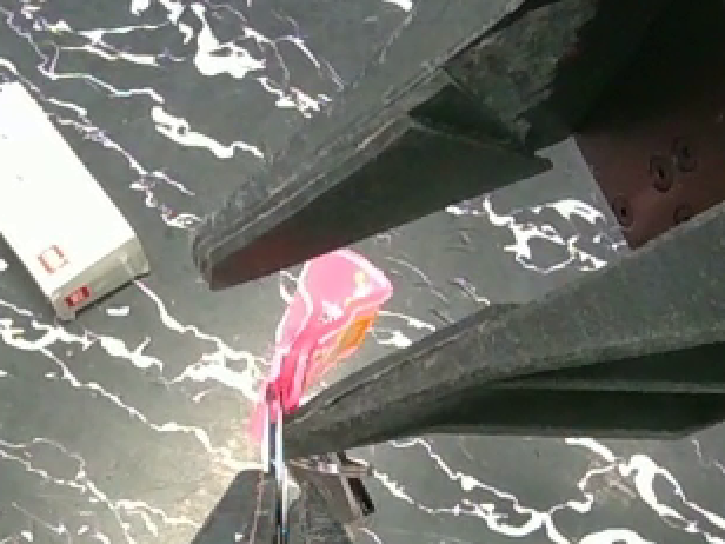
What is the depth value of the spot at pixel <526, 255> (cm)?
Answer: 52 cm
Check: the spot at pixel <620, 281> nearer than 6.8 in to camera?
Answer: yes
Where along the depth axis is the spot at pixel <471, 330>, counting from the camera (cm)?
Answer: 13 cm
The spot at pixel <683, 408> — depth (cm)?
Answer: 16 cm
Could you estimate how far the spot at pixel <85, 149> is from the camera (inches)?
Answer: 20 in
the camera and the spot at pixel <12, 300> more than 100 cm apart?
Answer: no
